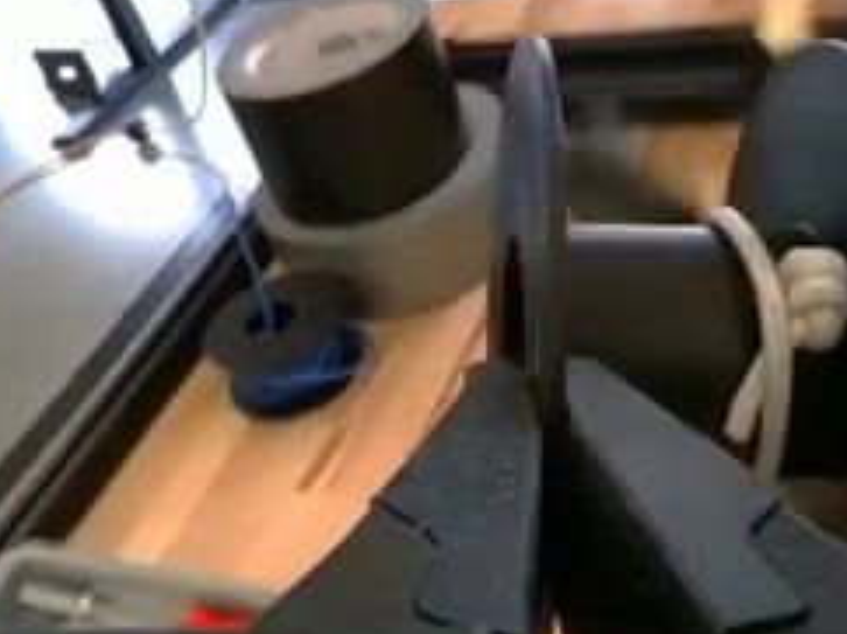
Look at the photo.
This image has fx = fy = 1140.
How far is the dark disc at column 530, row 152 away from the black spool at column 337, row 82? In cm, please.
About 37.6 centimetres.
